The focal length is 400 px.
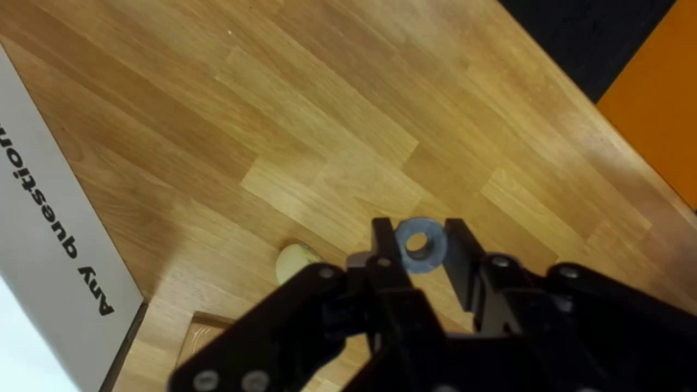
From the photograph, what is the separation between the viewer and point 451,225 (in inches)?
6.30

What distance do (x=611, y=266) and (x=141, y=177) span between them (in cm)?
43.9

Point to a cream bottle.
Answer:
(294, 263)

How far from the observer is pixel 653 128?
1.101 meters

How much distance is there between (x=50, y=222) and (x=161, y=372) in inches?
6.35

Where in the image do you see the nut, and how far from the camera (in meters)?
[438,246], 0.167 meters

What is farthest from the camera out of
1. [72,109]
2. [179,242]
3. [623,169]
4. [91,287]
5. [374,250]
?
[623,169]

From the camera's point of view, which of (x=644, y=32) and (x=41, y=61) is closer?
(x=41, y=61)

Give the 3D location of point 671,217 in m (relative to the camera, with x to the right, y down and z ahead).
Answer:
(0.328, 0.020, 0.407)

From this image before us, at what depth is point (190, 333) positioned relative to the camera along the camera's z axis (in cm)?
31.3

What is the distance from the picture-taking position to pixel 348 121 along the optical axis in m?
0.306

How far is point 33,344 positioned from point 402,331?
18.9cm

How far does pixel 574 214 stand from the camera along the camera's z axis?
379mm

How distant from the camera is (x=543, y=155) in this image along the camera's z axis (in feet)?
1.162

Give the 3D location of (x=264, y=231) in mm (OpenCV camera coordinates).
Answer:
(-66, 26, 312)

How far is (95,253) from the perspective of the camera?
0.260 meters

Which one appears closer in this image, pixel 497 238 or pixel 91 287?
pixel 91 287

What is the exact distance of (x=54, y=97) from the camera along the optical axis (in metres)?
0.257

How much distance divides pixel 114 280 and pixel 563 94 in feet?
1.243
